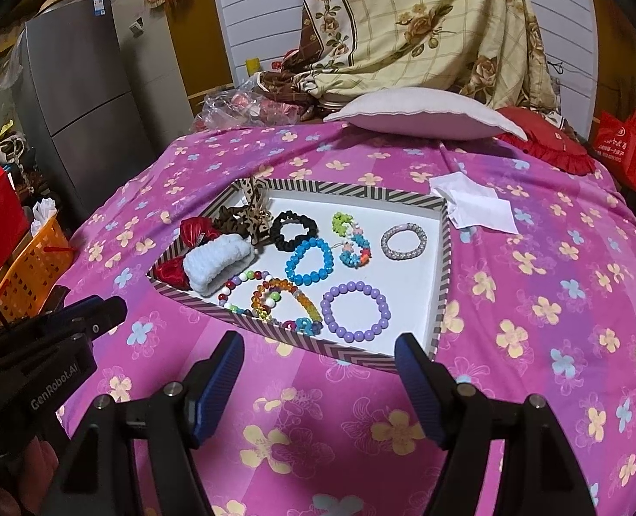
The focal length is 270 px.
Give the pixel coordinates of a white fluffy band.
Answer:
(218, 262)

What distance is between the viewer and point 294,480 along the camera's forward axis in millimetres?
151

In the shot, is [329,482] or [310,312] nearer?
[329,482]

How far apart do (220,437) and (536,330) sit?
1.078ft

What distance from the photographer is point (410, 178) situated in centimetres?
43.2

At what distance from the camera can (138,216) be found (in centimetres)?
48.9

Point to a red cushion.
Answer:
[549,147]

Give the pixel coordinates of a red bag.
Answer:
[622, 149]

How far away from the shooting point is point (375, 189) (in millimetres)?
348

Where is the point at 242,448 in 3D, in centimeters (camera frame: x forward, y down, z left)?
(17.2, 15.9, 6.3)

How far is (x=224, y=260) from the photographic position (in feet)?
0.938

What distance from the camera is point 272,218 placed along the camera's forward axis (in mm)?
382

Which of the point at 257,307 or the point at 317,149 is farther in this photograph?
the point at 317,149

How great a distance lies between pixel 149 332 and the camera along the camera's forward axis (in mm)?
268

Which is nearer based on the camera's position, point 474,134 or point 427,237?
point 427,237

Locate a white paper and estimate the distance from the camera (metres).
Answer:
(476, 207), 0.326 metres

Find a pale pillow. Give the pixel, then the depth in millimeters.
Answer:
(419,115), 442 millimeters

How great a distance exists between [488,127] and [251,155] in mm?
545

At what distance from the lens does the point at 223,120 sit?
2.671 ft

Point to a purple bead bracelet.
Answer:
(354, 316)

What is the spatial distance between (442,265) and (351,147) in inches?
15.06

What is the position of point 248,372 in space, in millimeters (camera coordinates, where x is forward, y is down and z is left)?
(225, 107, 65)

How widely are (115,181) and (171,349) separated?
135.2 centimetres
